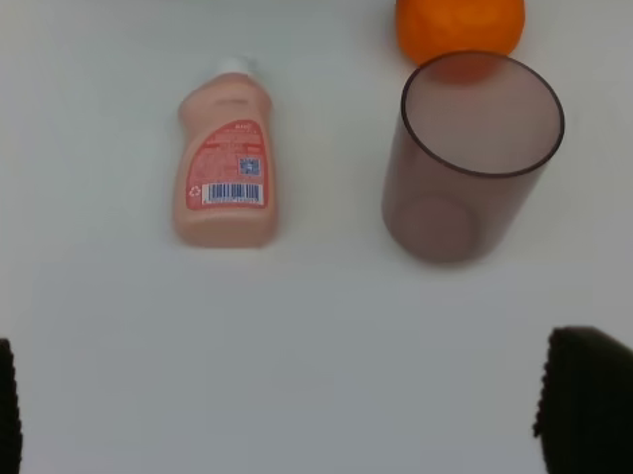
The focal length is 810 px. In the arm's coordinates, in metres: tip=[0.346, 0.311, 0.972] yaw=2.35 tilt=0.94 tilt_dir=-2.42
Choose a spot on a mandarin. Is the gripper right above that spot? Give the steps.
Mandarin: at (459, 8)
Where the gripper would land: below the picture
Offset right in the picture: about 0.133 m
Offset up in the picture: about 0.272 m
Picture right, in the arm's axes = (cos(yaw), sin(yaw)) = (cos(2.35), sin(2.35)) = (-0.703, 0.711)
Picture up, in the arm's axes = (-sin(yaw), cos(yaw)) = (-0.711, -0.703)
Move = offset right * picture right + offset up * picture up = 0.133 * (-0.703, 0.711) + 0.272 * (-0.711, -0.703) = (-0.287, -0.097) m
Target = tip + move = (0.346, 0.311) + (-0.287, -0.097) = (0.059, 0.214) m
Distance to move = sqrt((-0.287)^2 + (-0.097)^2) = 0.303 m
Lined up (within 0.02 m)? 0.303 >= 0.02, so no
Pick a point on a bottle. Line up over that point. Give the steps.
Bottle: at (224, 175)
Where the gripper would land: below the picture
Offset right in the picture: about 0.002 m
Offset up in the picture: about 0.172 m
Picture right, in the arm's axes = (cos(yaw), sin(yaw)) = (cos(2.35), sin(2.35)) = (-0.703, 0.711)
Picture up, in the arm's axes = (-sin(yaw), cos(yaw)) = (-0.711, -0.703)
Move = offset right * picture right + offset up * picture up = 0.002 * (-0.703, 0.711) + 0.172 * (-0.711, -0.703) = (-0.124, -0.119) m
Target = tip + move = (0.346, 0.311) + (-0.124, -0.119) = (0.222, 0.192) m
Distance to move = sqrt((-0.124)^2 + (-0.119)^2) = 0.172 m
Lined up before the move (within 0.02 m)? 0.172 >= 0.02, so no
